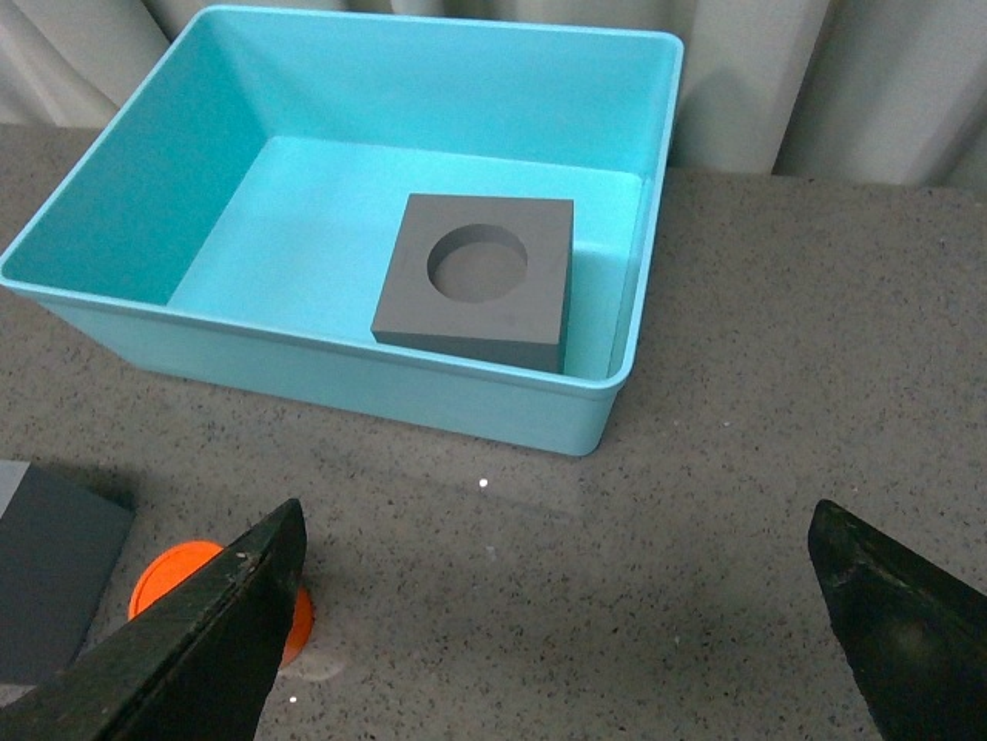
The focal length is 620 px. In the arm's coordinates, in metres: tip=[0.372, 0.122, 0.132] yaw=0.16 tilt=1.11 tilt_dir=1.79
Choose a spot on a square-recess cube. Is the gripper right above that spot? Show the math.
Square-recess cube: at (54, 564)
Where the gripper would land: (563, 688)
Error right in the image ≈ -0.240 m
Error up in the image ≈ 0.049 m
Image right, in the arm's axes = (cos(yaw), sin(yaw)) = (cos(0.16), sin(0.16)) = (0.987, 0.159)
Image up, in the arm's axes = (-sin(yaw), cos(yaw)) = (-0.159, 0.987)
Move = error right × image right + error up × image up = -0.240 × (0.987, 0.159) + 0.049 × (-0.159, 0.987) = (-0.245, 0.010) m
Goal = tip + move = (0.372, 0.122) + (-0.245, 0.010) = (0.127, 0.132) m
Length of the move = √((-0.245)² + 0.010²) = 0.245 m
Lined up (within 0.02 m)? 0.245 ≥ 0.02, so no
